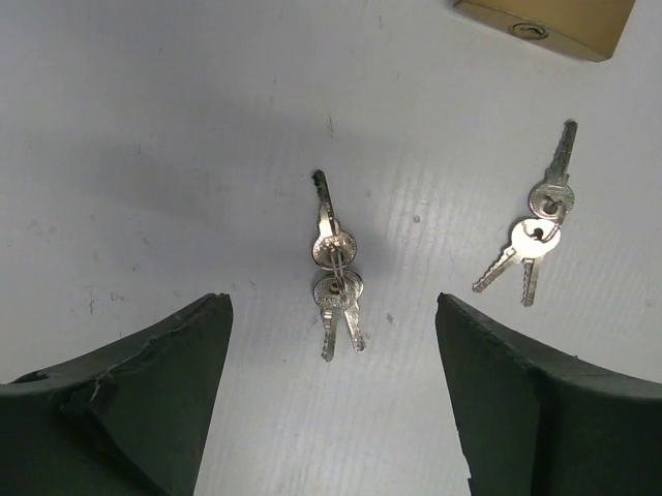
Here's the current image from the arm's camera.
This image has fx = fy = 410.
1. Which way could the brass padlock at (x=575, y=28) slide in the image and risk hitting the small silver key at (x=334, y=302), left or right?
Left
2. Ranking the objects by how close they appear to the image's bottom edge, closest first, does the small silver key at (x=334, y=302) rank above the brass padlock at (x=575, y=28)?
Yes
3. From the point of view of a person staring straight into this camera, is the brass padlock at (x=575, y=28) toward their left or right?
Left
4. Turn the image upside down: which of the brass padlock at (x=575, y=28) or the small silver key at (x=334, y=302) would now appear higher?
The small silver key
